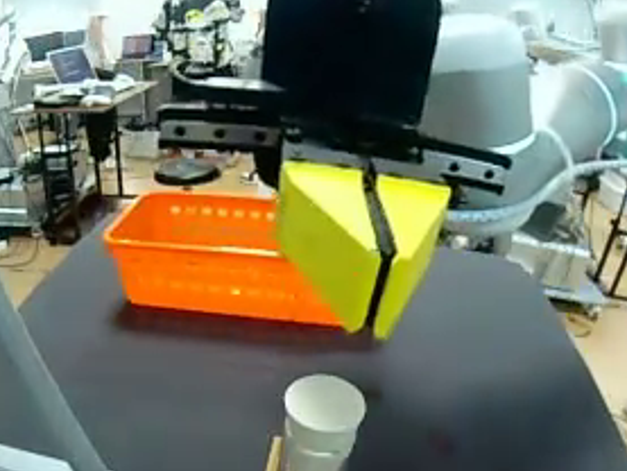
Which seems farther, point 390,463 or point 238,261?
point 238,261

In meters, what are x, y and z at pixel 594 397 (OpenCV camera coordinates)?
(0.325, 0.164, 0.458)

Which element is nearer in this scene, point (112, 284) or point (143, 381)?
point (143, 381)

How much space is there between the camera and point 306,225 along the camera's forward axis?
112 millimetres

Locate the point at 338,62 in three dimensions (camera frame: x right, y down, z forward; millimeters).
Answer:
(10, -66, 174)

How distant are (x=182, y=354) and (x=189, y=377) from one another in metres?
0.034

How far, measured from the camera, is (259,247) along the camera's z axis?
62.2 cm

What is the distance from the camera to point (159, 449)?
1.119ft

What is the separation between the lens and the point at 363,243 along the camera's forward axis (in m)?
0.096

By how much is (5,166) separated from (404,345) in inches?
107.38

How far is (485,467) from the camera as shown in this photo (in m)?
0.359

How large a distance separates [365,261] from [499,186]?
0.375 feet

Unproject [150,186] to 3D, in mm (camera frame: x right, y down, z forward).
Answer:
(-1057, -348, 3042)

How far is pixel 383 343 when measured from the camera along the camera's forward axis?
50.5 centimetres

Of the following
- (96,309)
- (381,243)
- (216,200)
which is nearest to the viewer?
(381,243)

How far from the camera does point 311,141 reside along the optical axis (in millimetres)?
163

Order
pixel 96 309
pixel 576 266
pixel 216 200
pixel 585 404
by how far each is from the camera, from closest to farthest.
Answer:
pixel 585 404, pixel 96 309, pixel 216 200, pixel 576 266

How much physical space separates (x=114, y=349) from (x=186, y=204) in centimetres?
22.5

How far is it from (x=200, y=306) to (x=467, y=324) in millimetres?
316

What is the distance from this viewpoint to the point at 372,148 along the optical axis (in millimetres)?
168

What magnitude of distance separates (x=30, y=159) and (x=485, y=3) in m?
4.649

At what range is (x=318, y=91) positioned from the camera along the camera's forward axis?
0.178 m

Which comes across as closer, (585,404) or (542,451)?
(542,451)
